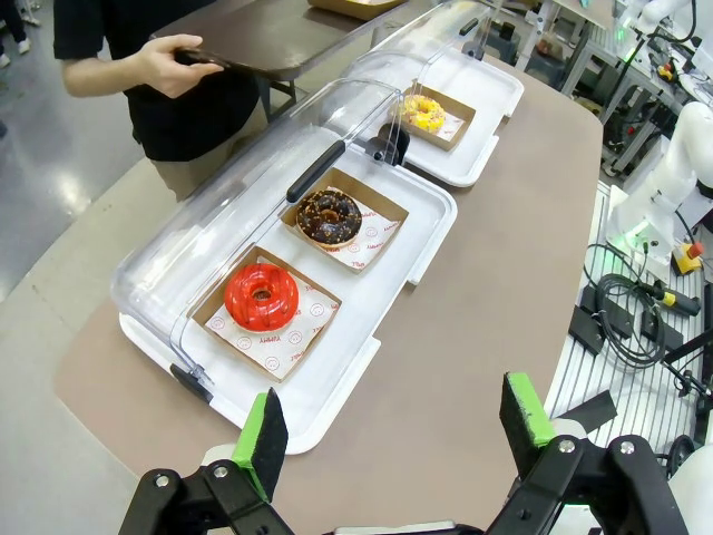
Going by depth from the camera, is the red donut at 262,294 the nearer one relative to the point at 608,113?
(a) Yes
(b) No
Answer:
(a)
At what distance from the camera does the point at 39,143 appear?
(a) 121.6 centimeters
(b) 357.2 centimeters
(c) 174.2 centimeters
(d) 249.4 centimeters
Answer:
(a)
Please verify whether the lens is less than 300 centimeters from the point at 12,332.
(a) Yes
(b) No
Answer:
(a)
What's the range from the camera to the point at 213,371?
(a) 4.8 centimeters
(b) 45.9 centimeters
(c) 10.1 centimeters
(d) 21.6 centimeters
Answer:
(b)
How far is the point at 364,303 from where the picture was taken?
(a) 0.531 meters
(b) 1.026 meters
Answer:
(a)
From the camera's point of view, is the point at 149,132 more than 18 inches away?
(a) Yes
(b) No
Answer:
(a)
